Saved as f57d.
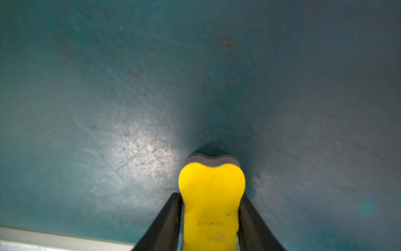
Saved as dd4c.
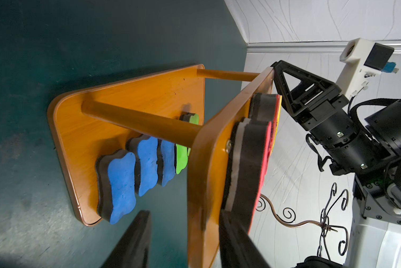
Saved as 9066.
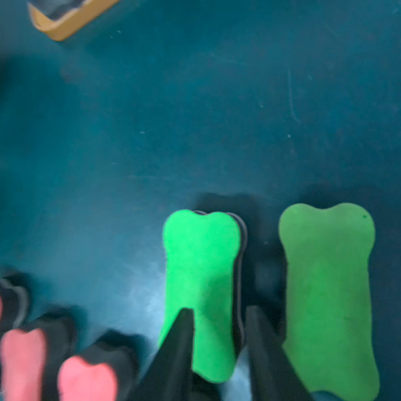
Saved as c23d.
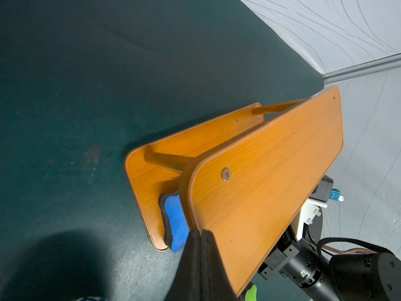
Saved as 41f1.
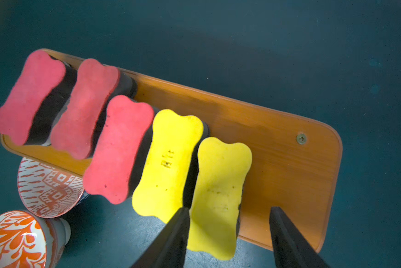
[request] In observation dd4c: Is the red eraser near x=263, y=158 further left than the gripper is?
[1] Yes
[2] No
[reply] [2] No
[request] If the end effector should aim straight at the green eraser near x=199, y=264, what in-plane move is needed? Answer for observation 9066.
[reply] left 1.0 centimetres; up 2.0 centimetres
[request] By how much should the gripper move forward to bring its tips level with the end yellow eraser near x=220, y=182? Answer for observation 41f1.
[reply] 1.5 centimetres
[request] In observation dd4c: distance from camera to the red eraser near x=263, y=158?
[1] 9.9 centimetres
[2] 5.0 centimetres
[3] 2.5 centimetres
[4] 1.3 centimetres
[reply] [1] 9.9 centimetres
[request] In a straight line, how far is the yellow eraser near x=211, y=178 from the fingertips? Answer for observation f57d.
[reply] 3.0 centimetres
